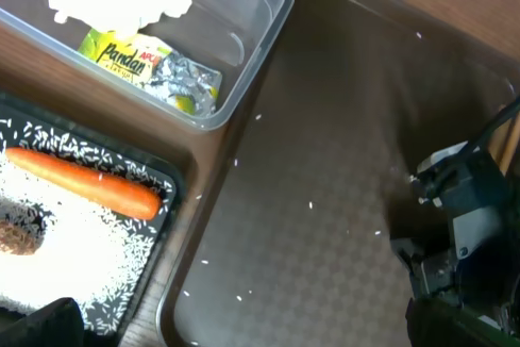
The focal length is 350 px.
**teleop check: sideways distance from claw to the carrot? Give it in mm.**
119 to the left

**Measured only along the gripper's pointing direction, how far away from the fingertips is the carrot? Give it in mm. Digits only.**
197

